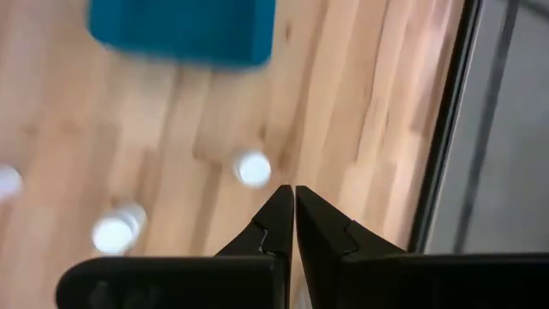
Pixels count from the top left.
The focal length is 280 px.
Q: I want a half-size crop that excludes the white bottle at pixel <117, 231>. Which half do I discard, left or right?
A: left
Q: Is the white bottle at pixel <117, 231> closest to the right or left edge of the photo?
A: left
